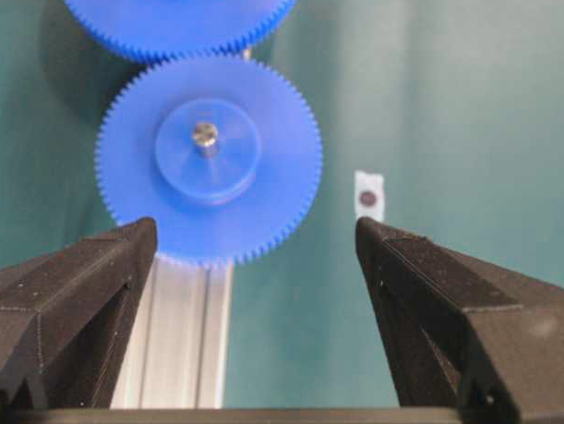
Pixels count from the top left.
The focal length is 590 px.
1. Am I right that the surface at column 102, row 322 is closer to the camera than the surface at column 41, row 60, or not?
Yes
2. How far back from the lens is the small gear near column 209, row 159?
Depth: 30.2 cm.
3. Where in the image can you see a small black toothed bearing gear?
I can't spot any small black toothed bearing gear.
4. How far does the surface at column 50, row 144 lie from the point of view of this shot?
Maybe 36.6 cm.
